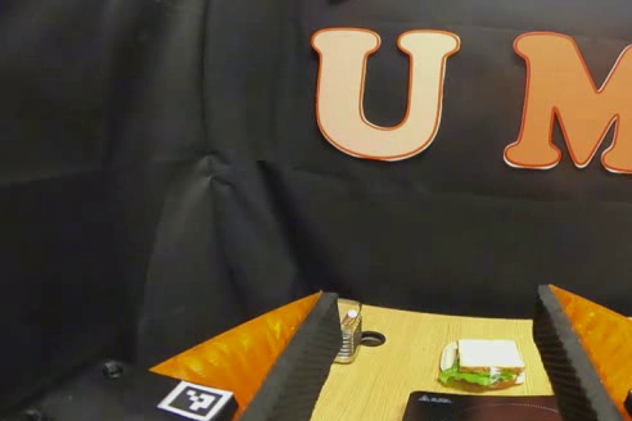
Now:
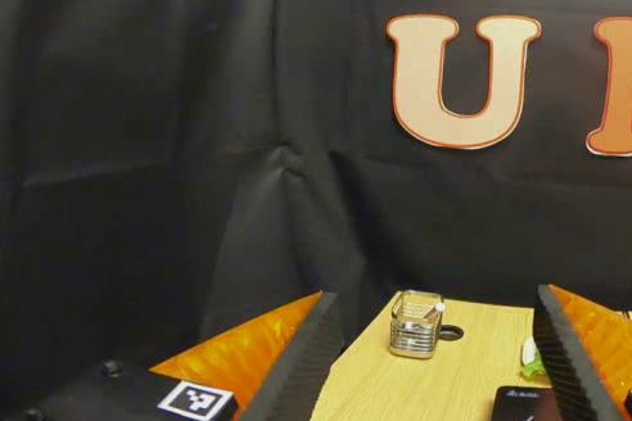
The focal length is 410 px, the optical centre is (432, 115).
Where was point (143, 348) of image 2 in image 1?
[84, 350]
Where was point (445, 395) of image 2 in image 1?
[363, 399]
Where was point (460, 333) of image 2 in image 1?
[382, 339]
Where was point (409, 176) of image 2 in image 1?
[334, 186]
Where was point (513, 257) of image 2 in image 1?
[435, 266]
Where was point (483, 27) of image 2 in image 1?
[404, 41]
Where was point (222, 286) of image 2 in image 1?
[155, 292]
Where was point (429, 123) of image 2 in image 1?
[351, 135]
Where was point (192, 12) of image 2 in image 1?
[124, 24]
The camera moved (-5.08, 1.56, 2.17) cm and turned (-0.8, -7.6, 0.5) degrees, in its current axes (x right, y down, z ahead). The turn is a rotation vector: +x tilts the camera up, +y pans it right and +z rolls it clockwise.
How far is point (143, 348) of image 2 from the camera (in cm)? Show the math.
Match in image 1: (84, 350)
Lens distortion: too large to triangulate
Depth by eye: about 43.4 cm
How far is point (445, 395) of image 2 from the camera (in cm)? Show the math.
Match in image 1: (363, 399)
Lens distortion: too large to triangulate
Depth by eye: about 43.1 cm
